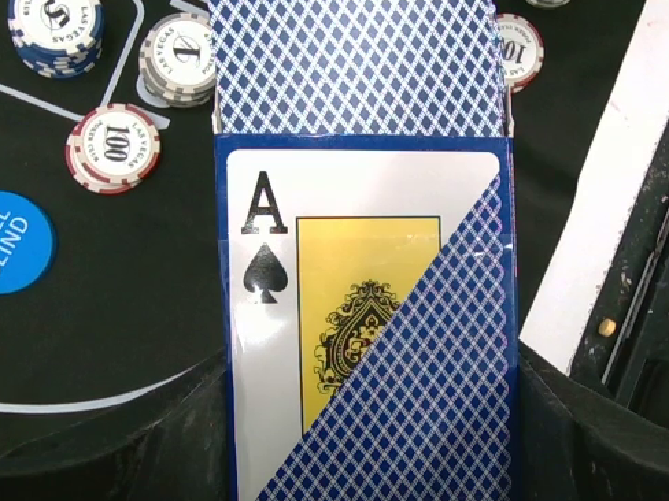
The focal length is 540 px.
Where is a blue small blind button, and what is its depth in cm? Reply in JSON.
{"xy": [6, 240], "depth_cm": 26.0}
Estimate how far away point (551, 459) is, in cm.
9.3
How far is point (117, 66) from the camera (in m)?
0.269
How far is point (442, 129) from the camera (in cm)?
11.4
